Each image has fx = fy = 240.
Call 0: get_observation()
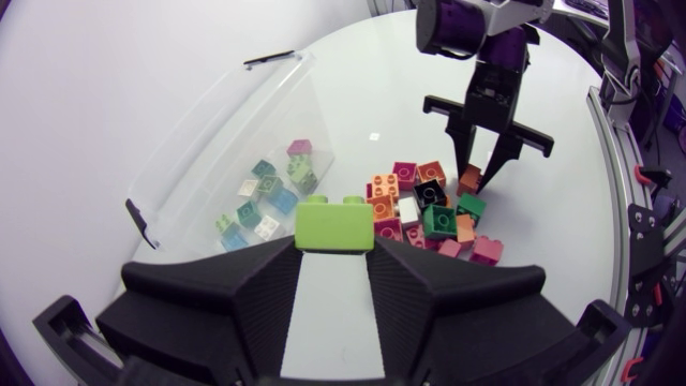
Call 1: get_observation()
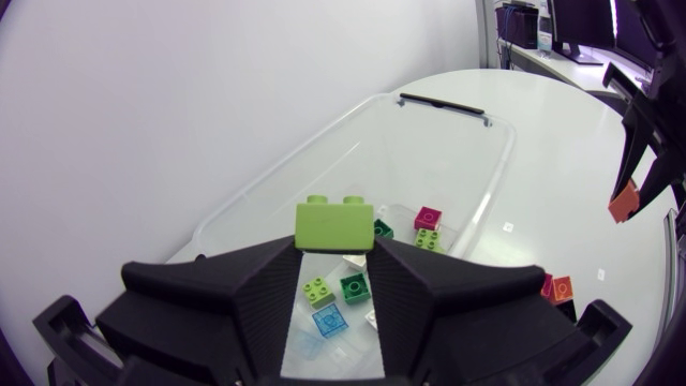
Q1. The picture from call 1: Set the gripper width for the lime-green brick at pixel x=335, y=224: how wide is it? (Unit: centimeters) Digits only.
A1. 1.9

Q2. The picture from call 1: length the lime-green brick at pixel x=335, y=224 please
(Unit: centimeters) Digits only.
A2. 3.0

